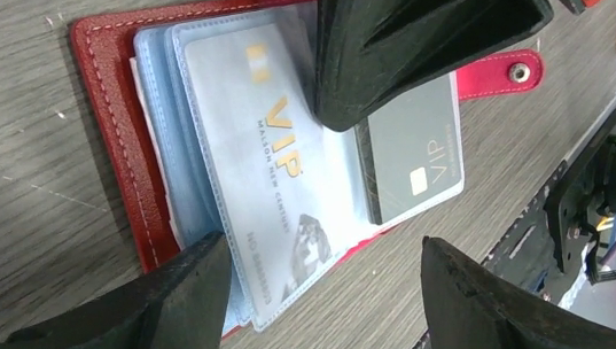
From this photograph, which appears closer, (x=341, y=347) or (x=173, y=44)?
(x=173, y=44)

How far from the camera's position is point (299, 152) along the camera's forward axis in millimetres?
168

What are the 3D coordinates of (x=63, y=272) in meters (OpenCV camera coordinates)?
(-0.063, 0.026, 0.131)

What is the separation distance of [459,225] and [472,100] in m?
0.068

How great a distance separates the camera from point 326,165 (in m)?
0.179

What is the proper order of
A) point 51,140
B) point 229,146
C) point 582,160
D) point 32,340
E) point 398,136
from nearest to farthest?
point 32,340, point 51,140, point 229,146, point 398,136, point 582,160

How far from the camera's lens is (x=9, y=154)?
120 millimetres

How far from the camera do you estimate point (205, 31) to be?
5.47 inches

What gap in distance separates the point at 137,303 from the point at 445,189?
16.7 cm

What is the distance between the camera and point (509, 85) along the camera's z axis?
9.65 inches

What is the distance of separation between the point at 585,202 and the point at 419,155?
230 mm

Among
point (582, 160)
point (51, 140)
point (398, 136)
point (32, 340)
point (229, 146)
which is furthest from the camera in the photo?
point (582, 160)

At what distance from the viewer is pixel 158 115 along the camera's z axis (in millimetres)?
134

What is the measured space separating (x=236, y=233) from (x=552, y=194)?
0.280 meters

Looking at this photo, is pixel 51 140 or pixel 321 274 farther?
pixel 321 274

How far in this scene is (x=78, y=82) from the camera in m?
0.129

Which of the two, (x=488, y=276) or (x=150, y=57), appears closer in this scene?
(x=488, y=276)

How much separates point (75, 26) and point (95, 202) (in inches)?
1.77

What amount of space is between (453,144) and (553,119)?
154 mm

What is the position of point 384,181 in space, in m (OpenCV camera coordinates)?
(0.031, 0.003, 0.198)

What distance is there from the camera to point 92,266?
0.136 m

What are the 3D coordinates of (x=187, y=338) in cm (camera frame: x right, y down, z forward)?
(-2.5, 3.4, 10.5)

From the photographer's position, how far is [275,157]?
0.161 m
